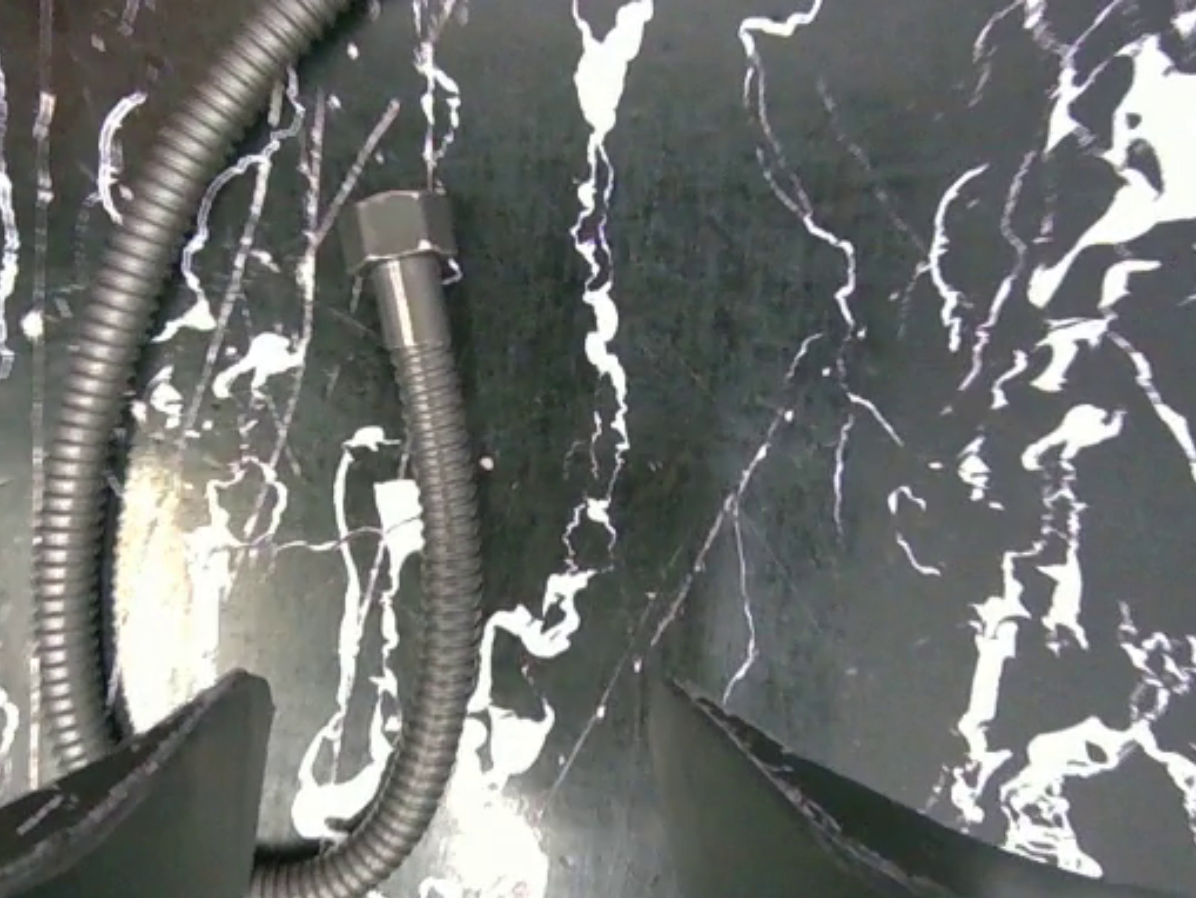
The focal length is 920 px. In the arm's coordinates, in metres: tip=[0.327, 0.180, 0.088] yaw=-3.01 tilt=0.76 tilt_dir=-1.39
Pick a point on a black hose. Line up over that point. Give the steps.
Black hose: pixel (198, 142)
Going straight down, the gripper lands at: (471, 628)
Error right in the image ≈ -0.059 m
Error up in the image ≈ 0.109 m
Image right, in the arm's axes = (cos(yaw), sin(yaw)) = (cos(-3.01), sin(-3.01)) = (-0.991, -0.131)
Image up, in the arm's axes = (-sin(yaw), cos(yaw)) = (0.131, -0.991)
Move = error right × image right + error up × image up = -0.059 × (-0.991, -0.131) + 0.109 × (0.131, -0.991) = (0.073, -0.100) m
Target = tip + move = (0.327, 0.180) + (0.073, -0.100) = (0.400, 0.080) m
Distance to move = √(0.073² + (-0.100)²) = 0.124 m
Already lined up (within 0.02 m)? 0.124 ≥ 0.02, so no
